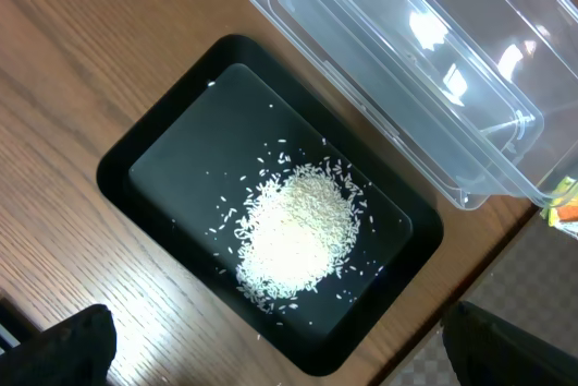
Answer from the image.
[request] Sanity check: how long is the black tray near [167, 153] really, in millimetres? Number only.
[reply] 296
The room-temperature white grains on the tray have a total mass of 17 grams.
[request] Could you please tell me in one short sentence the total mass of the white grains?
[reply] The white grains have a total mass of 17 grams.
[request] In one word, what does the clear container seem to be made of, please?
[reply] Plastic
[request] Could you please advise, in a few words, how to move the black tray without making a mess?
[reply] Keep it level and move slowly.
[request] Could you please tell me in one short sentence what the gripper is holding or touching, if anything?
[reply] The gripper doesn't appear to be holding or touching anything.
